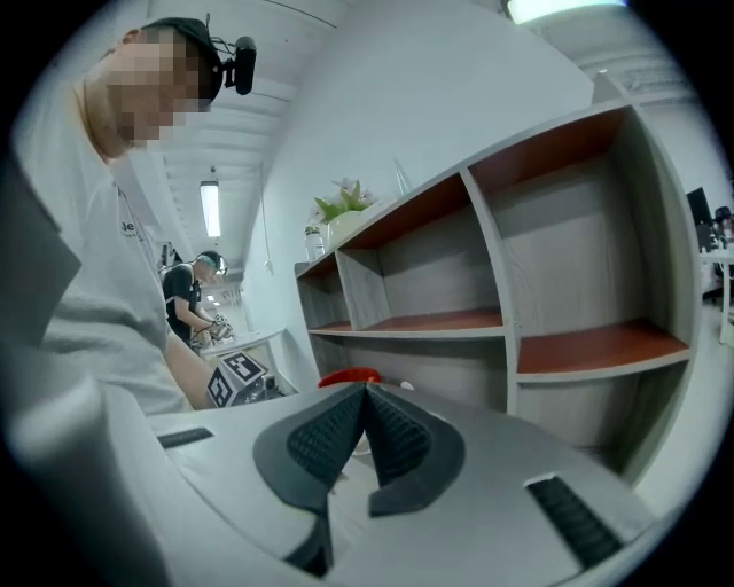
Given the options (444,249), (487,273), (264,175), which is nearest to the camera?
(487,273)

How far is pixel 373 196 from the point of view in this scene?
1.390 ft

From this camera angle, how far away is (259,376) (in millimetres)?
240

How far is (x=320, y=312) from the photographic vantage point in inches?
26.45

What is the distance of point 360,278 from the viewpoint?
1.421 ft

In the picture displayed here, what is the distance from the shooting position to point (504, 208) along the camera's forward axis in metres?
0.24

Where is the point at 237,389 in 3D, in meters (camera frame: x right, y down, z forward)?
(-0.175, 0.133, 0.185)

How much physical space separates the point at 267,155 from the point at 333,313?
5.942 feet

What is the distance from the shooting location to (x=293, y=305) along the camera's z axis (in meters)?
1.14

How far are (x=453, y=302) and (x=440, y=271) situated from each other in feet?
0.23

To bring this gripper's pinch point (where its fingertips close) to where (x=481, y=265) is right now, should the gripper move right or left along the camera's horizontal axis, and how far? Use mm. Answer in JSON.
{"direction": "right", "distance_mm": 220}

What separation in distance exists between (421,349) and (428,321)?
0.14 m

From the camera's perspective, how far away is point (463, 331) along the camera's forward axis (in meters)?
0.21

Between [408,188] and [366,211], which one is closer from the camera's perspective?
[408,188]

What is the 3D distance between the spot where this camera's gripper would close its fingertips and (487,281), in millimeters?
299

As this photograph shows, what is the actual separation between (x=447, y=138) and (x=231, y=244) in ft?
13.22

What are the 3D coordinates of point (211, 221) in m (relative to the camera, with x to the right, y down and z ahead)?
(-1.989, -0.897, 1.685)

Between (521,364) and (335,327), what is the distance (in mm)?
476

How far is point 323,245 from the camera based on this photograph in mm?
633

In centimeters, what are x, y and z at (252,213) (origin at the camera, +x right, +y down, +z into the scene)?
(-153.4, -105.0, 196.9)

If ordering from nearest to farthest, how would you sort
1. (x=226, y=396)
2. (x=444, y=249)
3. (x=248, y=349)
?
(x=226, y=396) → (x=444, y=249) → (x=248, y=349)

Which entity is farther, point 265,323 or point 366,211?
point 265,323

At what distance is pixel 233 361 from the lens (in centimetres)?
22.3

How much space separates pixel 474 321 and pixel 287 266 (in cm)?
114.9

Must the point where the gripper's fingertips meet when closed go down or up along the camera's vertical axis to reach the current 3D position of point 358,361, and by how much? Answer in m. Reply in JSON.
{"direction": "down", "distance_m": 0.216}

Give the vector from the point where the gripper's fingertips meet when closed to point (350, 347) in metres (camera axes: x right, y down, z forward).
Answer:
(-0.059, 0.169, 0.555)

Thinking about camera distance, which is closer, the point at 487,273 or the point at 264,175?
the point at 487,273
